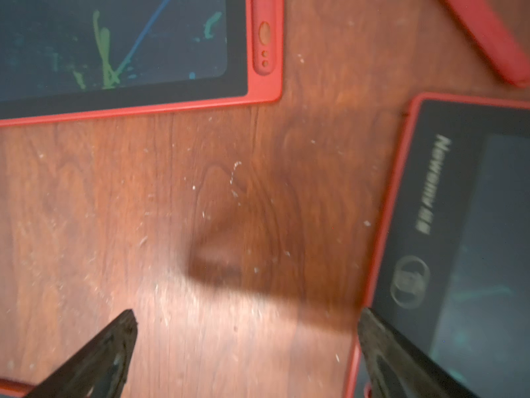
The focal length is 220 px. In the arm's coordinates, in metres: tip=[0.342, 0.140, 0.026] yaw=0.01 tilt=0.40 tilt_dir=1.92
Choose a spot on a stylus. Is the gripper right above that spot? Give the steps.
Stylus: pixel (512, 64)
Spot straight below the gripper: (256, 304)
Error right in the image ≈ 0.096 m
Error up in the image ≈ 0.098 m
Image right, in the arm's axes = (cos(yaw), sin(yaw)) = (cos(0.01), sin(0.01)) = (1.000, 0.010)
Image up, in the arm's axes = (-sin(yaw), cos(yaw)) = (-0.010, 1.000)
Move = error right * image right + error up * image up = 0.096 * (1.000, 0.010) + 0.098 * (-0.010, 1.000) = (0.095, 0.099) m
New position = tip + move = (0.342, 0.140) + (0.095, 0.099) = (0.437, 0.239) m
Distance to move = sqrt(0.095^2 + 0.099^2) = 0.137 m
Lined up (within 0.02 m)? 0.137 >= 0.02, so no
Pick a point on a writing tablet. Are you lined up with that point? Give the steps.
Writing tablet: pixel (472, 278)
Spot straight below the gripper: (256, 304)
Error right in the image ≈ 0.091 m
Error up in the image ≈ 0.020 m
Image right, in the arm's axes = (cos(yaw), sin(yaw)) = (cos(0.01), sin(0.01)) = (1.000, 0.010)
Image up, in the arm's axes = (-sin(yaw), cos(yaw)) = (-0.010, 1.000)
Move = error right * image right + error up * image up = 0.091 * (1.000, 0.010) + 0.020 * (-0.010, 1.000) = (0.091, 0.021) m
New position = tip + move = (0.342, 0.140) + (0.091, 0.021) = (0.433, 0.161) m
Distance to move = sqrt(0.091^2 + 0.021^2) = 0.093 m
Lined up (within 0.02 m)? 0.093 >= 0.02, so no
